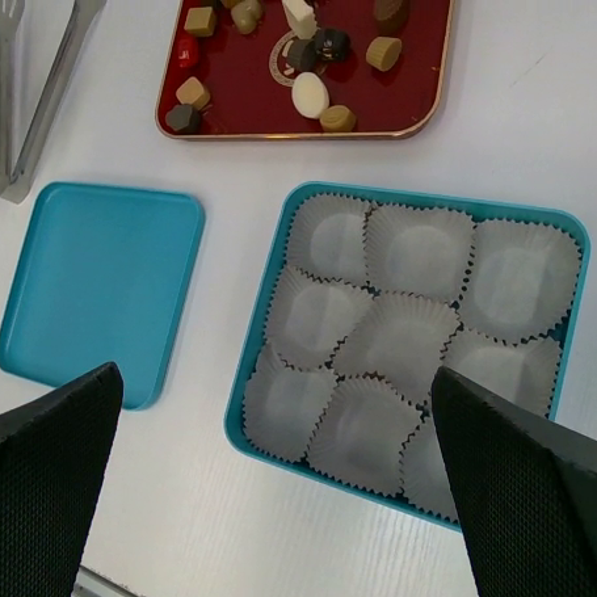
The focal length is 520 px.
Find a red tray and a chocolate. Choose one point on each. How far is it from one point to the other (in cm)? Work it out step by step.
Red tray: pixel (248, 78), depth ≈ 43.7 cm
Chocolate: pixel (184, 118), depth ≈ 43.2 cm
Offset in the image plane ≈ 6.5 cm
Depth offset = 43.7 - 43.2 = 0.5 cm
Straight-line distance = √(offset in the image plane² + depth offset²) = √(6.5² + 0.5²) = 6.5 cm
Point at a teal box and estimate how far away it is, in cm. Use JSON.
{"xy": [484, 210], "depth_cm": 30.8}
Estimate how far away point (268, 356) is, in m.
0.35
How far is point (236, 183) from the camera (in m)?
0.42
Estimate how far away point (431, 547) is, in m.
0.32
